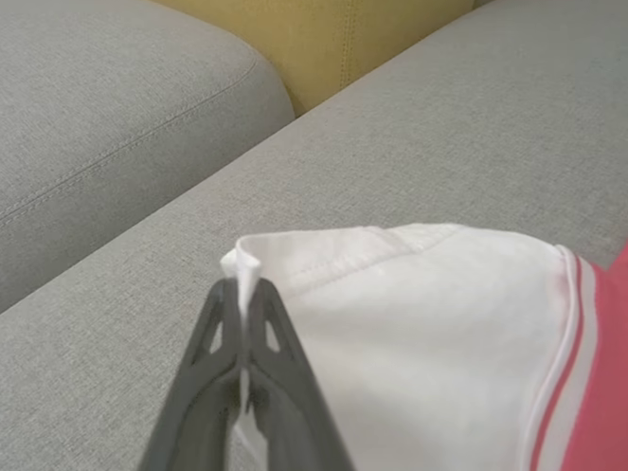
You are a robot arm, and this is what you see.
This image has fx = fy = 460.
Q: Range to the point at column 510, row 79? [centimetres]
A: 38.9 centimeters
Q: Depth ordering question: the point at column 307, row 135 in front of the point at column 318, row 32 relative to the camera? Return a boolean.
A: true
Q: How far apart are the point at column 318, row 32 and the point at column 510, row 79 in real space, point to point? [centimetres]
A: 23.0 centimeters
Q: So how far away from us is the point at column 558, row 190 in this picture? [centimetres]
A: 28.5 centimeters
Q: How far is the point at column 110, row 359 from where the picture was taken? [centimetres]
A: 20.8 centimeters
Q: distance from camera to the point at column 580, row 160? [centimetres]
A: 30.5 centimeters
Q: Tell me how far into the scene the point at column 459, row 38 sits, measured from the camera. [centimetres]
A: 47.1 centimeters
